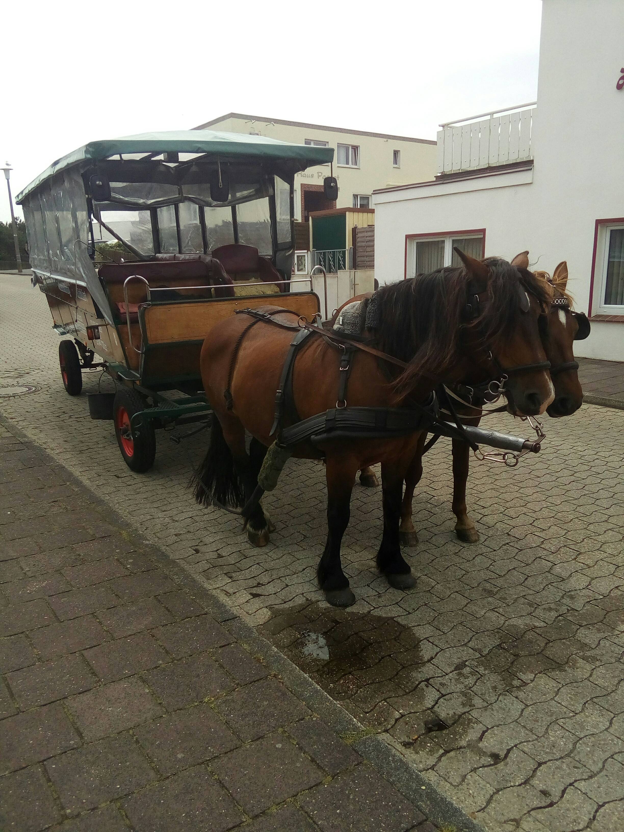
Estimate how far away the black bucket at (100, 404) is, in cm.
590.2
